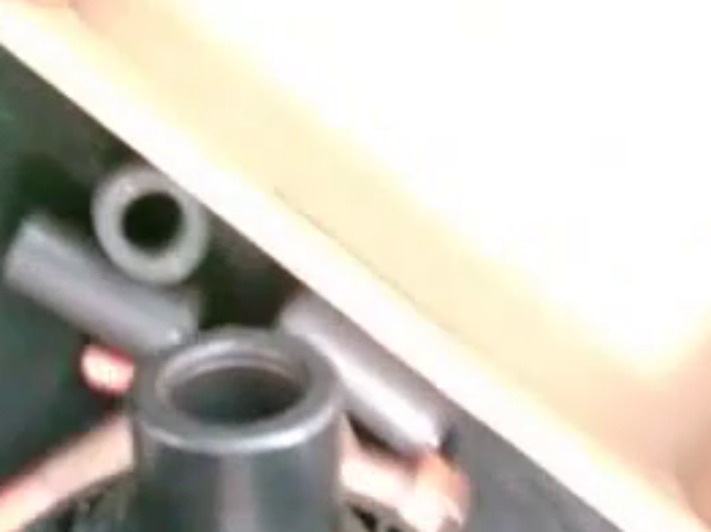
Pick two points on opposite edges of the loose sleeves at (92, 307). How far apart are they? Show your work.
Real size ≈ 1.4 cm
Opposite edges: (80, 330), (113, 268)
Size in pixels = √((113 - 80)² + (330 - 268)²) = 70 px
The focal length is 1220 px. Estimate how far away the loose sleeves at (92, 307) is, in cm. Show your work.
Distance = focal length × real size / size in pixels = 1220 × 1.4 / 70 = 24.4 cm
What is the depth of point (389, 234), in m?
0.243
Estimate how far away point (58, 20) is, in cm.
21.8
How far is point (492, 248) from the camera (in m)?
0.244
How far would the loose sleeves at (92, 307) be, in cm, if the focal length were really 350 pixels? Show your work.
Distance = focal length × real size / size in pixels = 350 × 1.4 / 70 = 7.0 cm
